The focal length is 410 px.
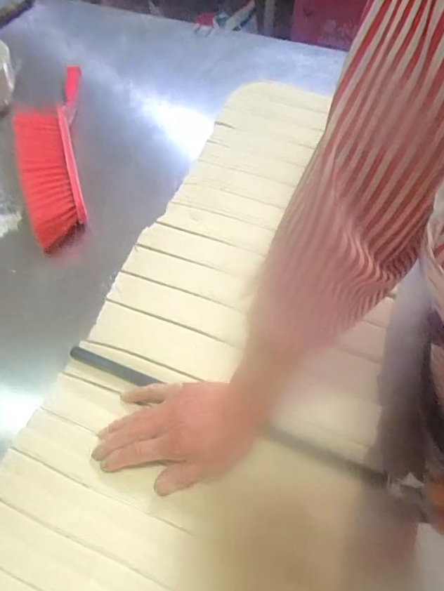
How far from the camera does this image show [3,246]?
0.562 metres

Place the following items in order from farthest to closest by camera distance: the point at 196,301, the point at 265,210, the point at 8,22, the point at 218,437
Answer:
the point at 8,22 > the point at 265,210 > the point at 196,301 > the point at 218,437

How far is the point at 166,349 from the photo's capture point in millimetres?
477

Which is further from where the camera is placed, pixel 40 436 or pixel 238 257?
pixel 238 257

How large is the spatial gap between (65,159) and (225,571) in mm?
548

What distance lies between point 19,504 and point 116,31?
3.125ft

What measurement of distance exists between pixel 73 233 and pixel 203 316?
8.80 inches

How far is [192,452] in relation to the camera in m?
0.379

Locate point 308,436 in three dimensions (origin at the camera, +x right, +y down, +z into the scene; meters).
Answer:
(0.088, 0.143, 0.411)

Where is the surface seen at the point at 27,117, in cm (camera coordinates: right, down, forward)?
(-29.3, -26.7, 60.9)

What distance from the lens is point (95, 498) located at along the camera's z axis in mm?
390

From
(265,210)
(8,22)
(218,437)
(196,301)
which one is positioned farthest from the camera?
(8,22)

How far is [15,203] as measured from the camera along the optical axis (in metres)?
0.592

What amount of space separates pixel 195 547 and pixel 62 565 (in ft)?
0.387

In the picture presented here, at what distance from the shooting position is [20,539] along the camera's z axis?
0.370 metres

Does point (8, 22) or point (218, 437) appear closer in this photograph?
point (218, 437)

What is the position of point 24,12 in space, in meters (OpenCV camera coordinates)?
(-0.417, -0.599, 0.858)

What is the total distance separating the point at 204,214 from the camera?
576mm

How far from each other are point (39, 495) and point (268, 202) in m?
0.452

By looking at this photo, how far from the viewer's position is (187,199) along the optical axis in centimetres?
58.9

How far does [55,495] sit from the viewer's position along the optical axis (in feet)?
1.283

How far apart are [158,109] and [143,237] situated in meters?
0.501
